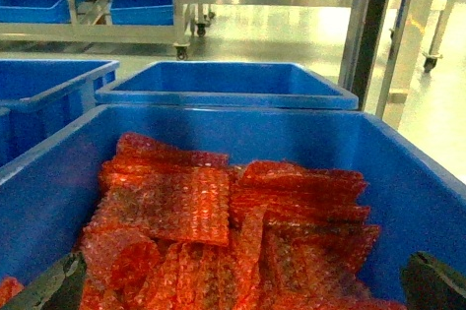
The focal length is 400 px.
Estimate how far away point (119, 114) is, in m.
0.517
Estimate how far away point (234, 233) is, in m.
0.383
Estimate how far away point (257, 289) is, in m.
0.296
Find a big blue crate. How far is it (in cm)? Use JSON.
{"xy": [183, 75], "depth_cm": 94.8}
